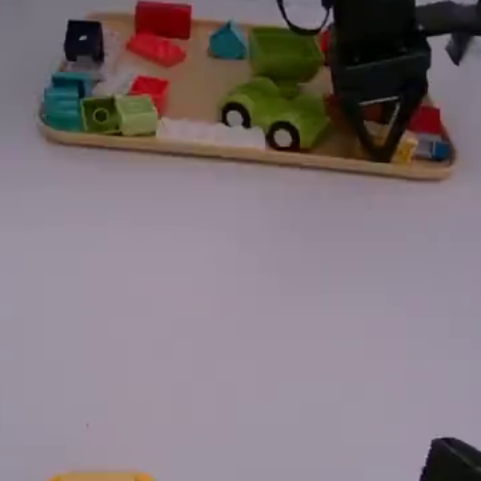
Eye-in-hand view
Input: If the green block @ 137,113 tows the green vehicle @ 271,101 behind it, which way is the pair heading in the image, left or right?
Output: left
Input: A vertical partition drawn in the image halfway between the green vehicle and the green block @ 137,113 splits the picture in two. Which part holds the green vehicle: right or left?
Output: right
